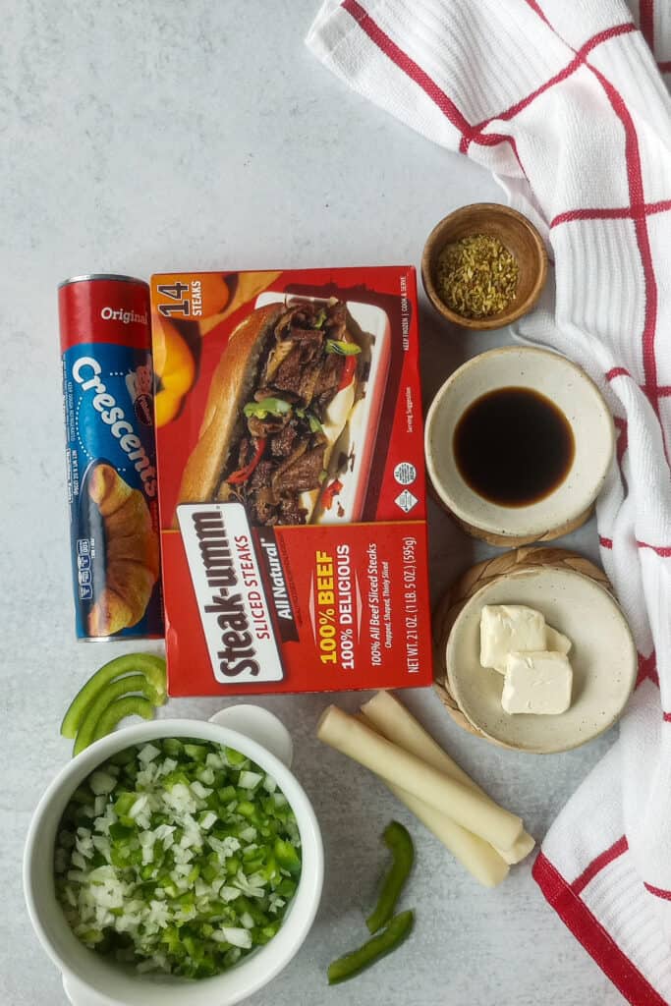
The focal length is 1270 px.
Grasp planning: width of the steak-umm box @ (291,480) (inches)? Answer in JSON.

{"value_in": 5.7}

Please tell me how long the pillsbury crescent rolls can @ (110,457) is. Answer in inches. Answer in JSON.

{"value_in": 7.9}

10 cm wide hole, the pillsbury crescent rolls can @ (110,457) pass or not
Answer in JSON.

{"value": true}

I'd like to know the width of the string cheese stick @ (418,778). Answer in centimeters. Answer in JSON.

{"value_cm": 1.8}

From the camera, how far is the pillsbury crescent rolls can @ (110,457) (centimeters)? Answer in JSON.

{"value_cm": 70.0}

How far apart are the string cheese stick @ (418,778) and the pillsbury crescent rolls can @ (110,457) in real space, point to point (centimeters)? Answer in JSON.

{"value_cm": 25.3}

